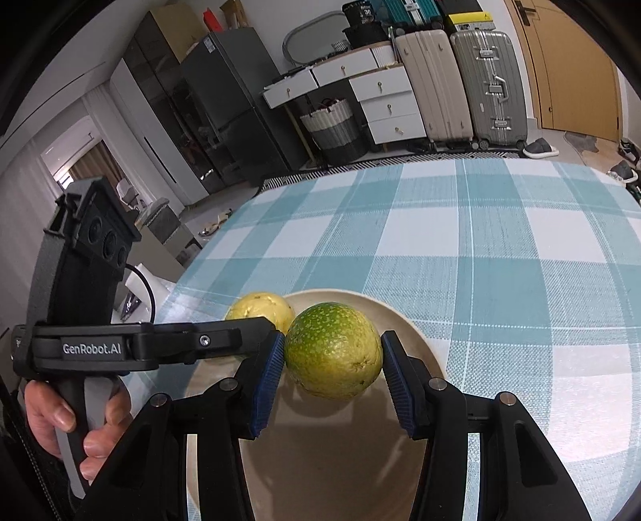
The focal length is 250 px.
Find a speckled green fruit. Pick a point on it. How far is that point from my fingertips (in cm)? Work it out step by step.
Where the fingertips would meet: at (334, 346), depth ~ 12.9 cm
Speckled green fruit: at (333, 351), depth ~ 10.0 cm
Forward = object depth - fingertip depth = 10.0 - 12.9 = -2.9 cm
Right of the fingertips ~ -0.1 cm
Down from the fingertips ~ -0.6 cm
Distance = sqrt(forward**2 + right**2 + down**2) = sqrt((-2.9)**2 + (-0.1)**2 + (-0.6)**2) = 3.0 cm
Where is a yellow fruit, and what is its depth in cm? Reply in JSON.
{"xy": [261, 307], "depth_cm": 14.3}
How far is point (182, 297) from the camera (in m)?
0.33
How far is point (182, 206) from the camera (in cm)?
284.1
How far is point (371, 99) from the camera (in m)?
1.16
